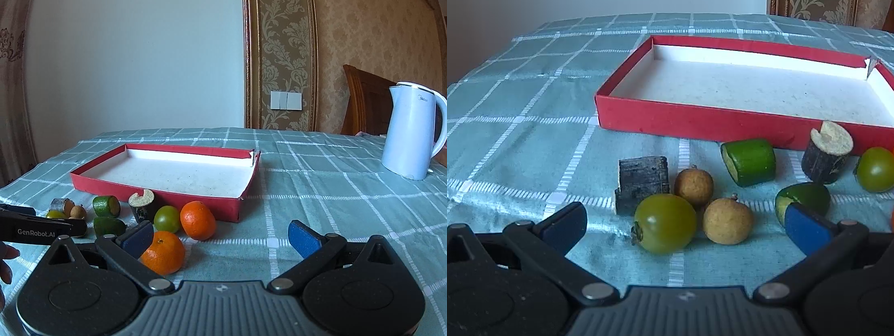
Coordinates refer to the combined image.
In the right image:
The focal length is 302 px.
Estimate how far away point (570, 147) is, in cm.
24.9
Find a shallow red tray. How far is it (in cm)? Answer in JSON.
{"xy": [760, 126], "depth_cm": 23.0}
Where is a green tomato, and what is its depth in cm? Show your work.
Position in the image: (665, 223)
Edges: (634, 224), (697, 224)
Apparent span = 697 - 634 = 63 px
True span ≈ 3.4 cm
Depth = focal length × true span / apparent span = 302 × 3.4 / 63 = 16.3 cm
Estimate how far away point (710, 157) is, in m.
0.239
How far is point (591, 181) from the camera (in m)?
0.214
